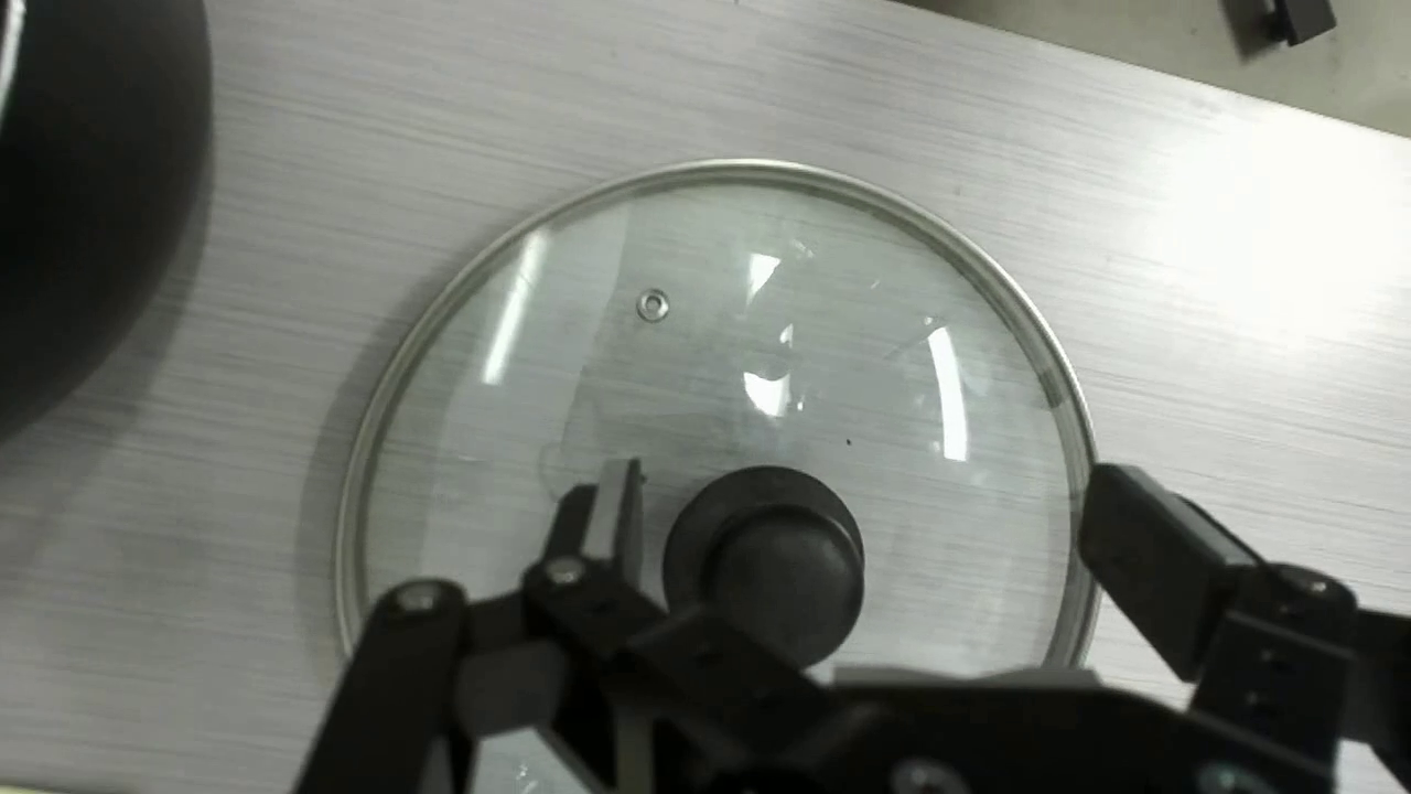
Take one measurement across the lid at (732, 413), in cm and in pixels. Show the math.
Physical size ≈ 23.3 cm
Opposite edges: (376, 392), (1090, 436)
Apparent size = √((1090 - 376)² + (436 - 392)²) = 715 px
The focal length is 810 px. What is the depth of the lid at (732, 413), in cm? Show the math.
Distance from the camera = focal length · physical size / apparent size = 810 · 23.3 / 715 = 26.4 cm
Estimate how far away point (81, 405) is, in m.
0.236
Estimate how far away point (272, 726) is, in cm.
25.0
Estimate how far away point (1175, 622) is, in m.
0.131
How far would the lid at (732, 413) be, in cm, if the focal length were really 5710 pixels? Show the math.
Distance from the camera = focal length · physical size / apparent size = 5710 · 23.3 / 715 = 186.1 cm
